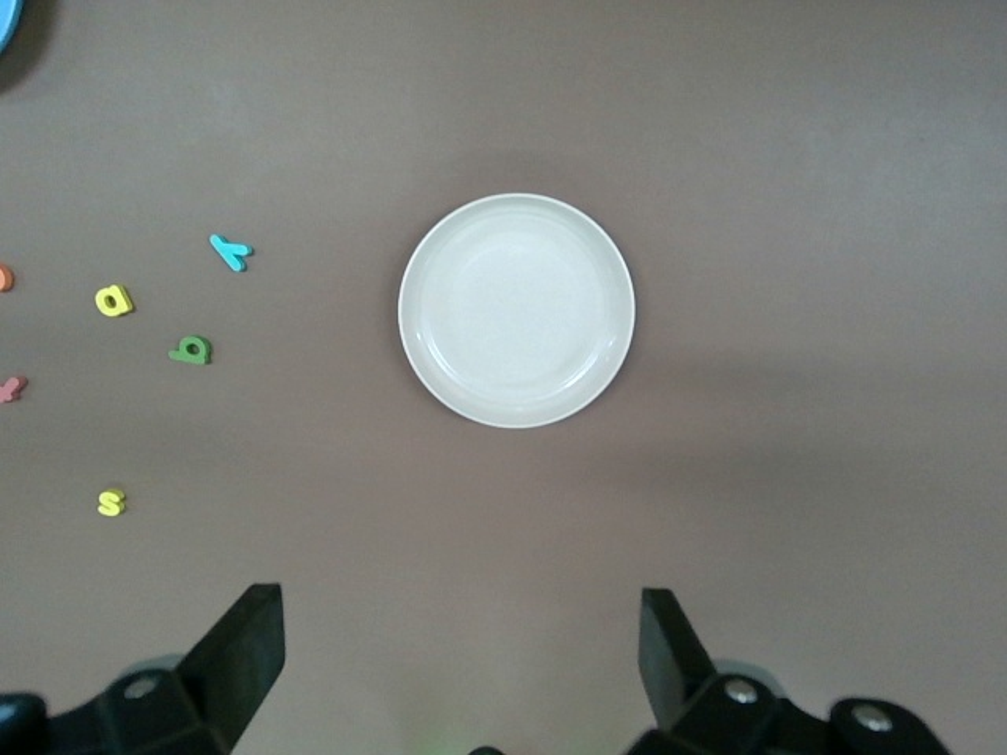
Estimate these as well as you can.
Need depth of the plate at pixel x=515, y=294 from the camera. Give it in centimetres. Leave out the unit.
52.5
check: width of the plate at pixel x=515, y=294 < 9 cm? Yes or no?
no
